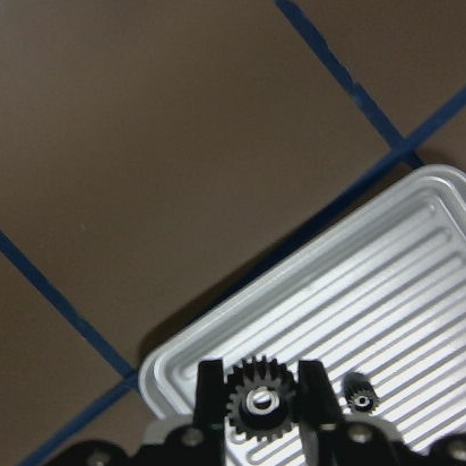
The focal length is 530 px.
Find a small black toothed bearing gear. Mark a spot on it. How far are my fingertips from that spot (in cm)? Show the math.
Where the fingertips would meet: pixel (260, 394), depth ≈ 16.0 cm
Small black toothed bearing gear: pixel (260, 386), depth ≈ 14.4 cm
Forward = object depth - fingertip depth = 14.4 - 16.0 = -1.6 cm
Right of the fingertips ≈ -0.1 cm
Down from the fingertips ≈ -0.8 cm
Distance = √(forward² + right² + down²) = √((-1.6)² + (-0.1)² + (-0.8)²) = 1.8 cm
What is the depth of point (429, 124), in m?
0.34
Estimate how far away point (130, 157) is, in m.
0.34
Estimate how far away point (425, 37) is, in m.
0.33
